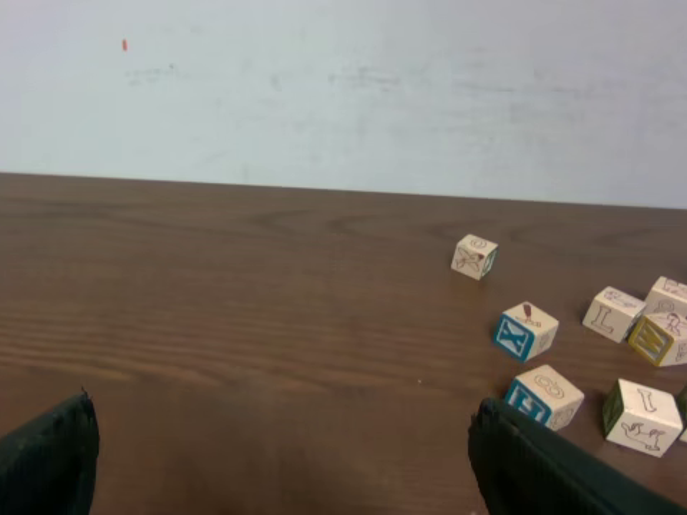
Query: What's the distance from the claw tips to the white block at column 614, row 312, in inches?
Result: 15.1 inches
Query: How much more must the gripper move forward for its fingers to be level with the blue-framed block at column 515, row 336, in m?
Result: 0.218 metres
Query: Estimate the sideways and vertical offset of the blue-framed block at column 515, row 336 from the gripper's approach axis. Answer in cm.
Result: right 17.5 centimetres; down 13.5 centimetres
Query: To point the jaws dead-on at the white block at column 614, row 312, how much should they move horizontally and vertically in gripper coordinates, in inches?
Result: right 10.5 inches; down 5.1 inches
